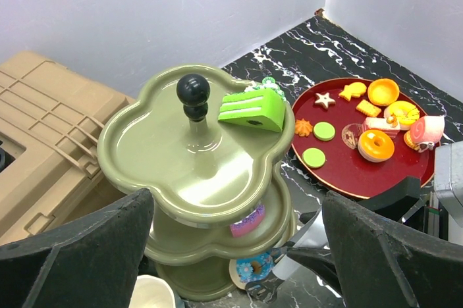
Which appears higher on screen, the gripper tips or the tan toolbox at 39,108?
In the photo, the tan toolbox at 39,108 appears higher than the gripper tips.

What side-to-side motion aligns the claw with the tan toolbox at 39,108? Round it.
About 26 cm to the left, I think.

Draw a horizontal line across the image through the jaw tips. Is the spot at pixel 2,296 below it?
Yes.

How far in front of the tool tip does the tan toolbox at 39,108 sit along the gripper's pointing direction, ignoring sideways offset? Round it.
Close to 20 cm.

